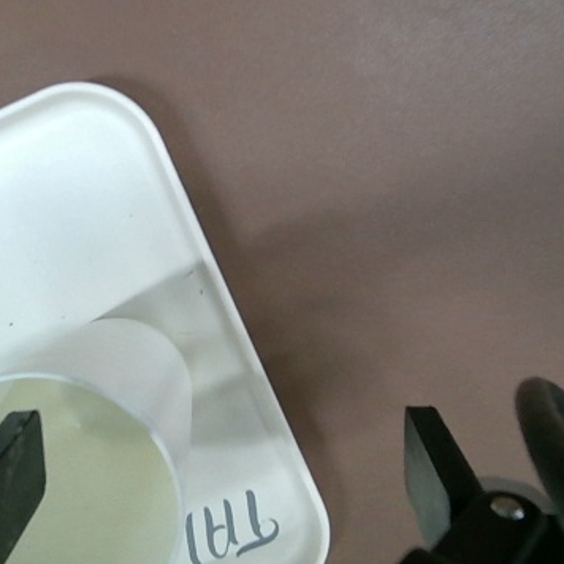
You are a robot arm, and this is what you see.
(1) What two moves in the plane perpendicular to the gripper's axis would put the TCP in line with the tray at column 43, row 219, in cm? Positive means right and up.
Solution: (-7.4, 4.1)
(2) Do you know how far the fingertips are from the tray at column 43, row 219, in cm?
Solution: 11.7
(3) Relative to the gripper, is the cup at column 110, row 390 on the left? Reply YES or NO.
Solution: YES
